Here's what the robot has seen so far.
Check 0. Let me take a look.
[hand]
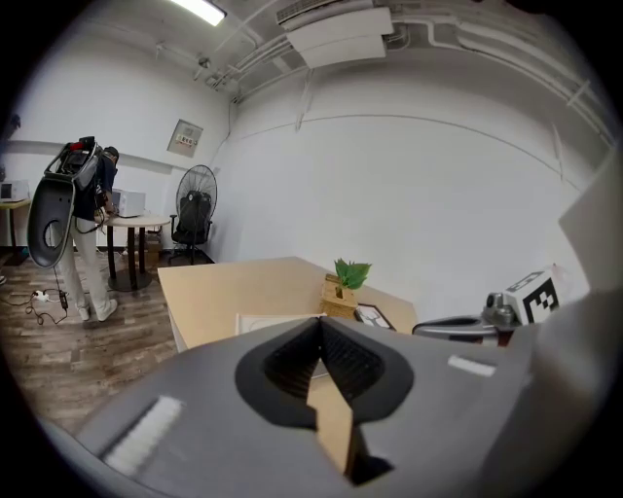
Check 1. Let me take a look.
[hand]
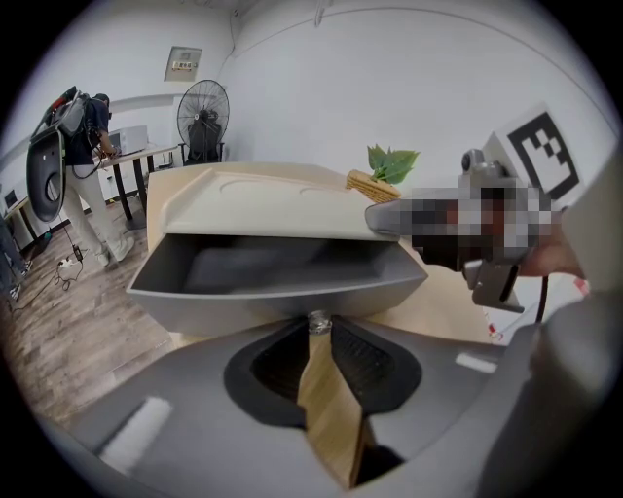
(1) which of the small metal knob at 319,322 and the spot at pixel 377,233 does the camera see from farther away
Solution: The spot at pixel 377,233
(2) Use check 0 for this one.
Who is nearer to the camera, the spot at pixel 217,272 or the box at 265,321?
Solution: The box at 265,321
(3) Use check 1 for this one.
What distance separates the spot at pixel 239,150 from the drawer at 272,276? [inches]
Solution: 84.3 inches
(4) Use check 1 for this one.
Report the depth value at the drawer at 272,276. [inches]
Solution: 5.7 inches
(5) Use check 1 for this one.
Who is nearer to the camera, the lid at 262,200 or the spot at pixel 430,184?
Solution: The lid at 262,200
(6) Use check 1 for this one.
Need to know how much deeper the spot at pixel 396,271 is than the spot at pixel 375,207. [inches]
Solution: 0.8 inches
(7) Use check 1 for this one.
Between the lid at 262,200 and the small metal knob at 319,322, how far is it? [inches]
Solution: 5.2 inches
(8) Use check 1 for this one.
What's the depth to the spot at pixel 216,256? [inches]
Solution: 5.7 inches
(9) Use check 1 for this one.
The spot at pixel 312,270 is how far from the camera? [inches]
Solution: 6.1 inches
